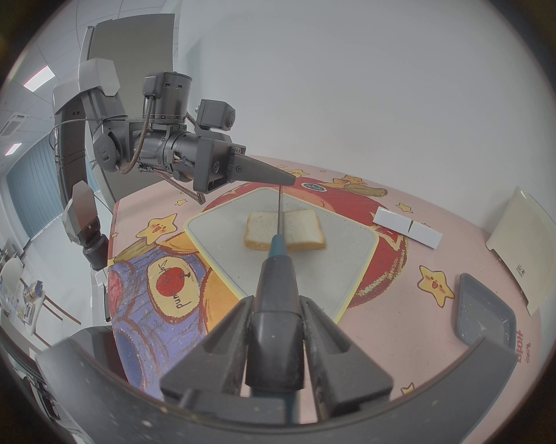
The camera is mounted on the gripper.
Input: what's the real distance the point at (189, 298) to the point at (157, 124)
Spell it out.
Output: Nineteen centimetres
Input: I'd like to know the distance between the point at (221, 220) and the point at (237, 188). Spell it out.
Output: Twelve centimetres
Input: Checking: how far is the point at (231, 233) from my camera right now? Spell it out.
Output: Twenty centimetres
